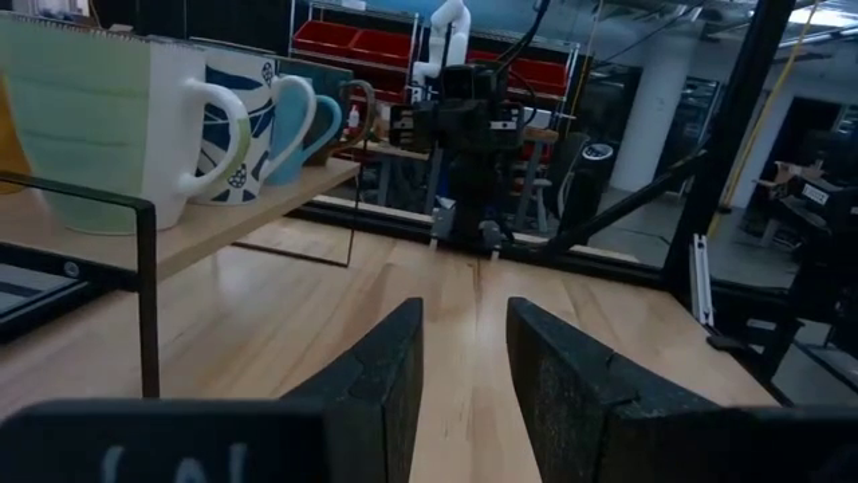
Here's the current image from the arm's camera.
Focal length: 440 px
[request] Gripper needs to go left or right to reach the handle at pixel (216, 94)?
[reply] Left.
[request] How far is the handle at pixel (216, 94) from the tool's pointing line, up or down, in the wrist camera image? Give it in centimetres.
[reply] Up by 5.2 cm.
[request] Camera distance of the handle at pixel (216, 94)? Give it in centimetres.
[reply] 23.7 cm.
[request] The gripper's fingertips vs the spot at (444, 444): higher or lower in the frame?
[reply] Higher.
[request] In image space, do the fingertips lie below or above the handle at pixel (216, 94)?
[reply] Below.
